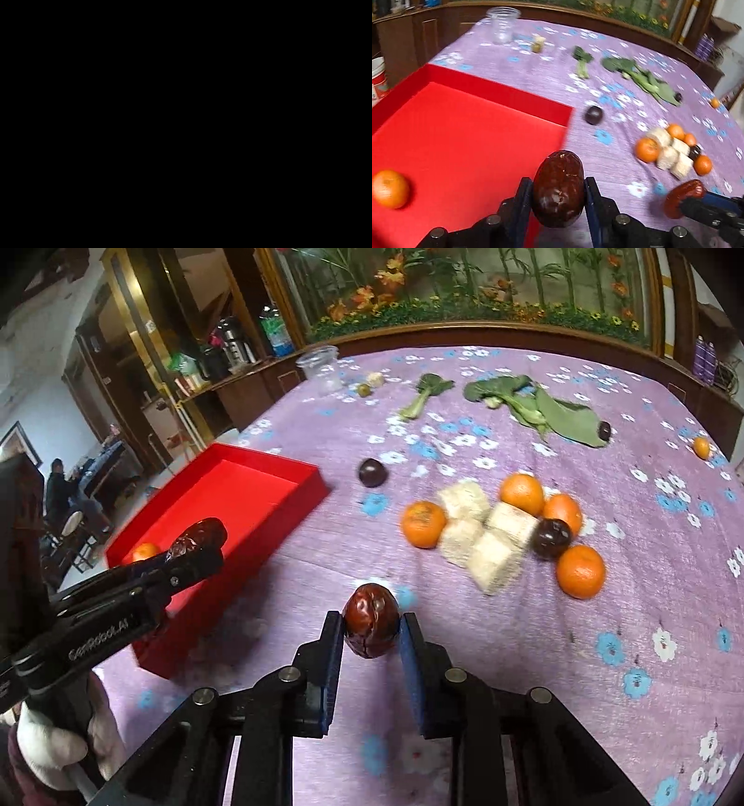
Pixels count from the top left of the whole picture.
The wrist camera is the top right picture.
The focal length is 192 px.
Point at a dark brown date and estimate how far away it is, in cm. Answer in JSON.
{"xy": [559, 188], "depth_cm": 10.1}
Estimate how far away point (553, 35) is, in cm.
54.0
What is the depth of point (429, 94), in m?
0.235
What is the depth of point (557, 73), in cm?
35.7
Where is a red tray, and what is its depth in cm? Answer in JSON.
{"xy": [497, 97], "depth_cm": 24.8}
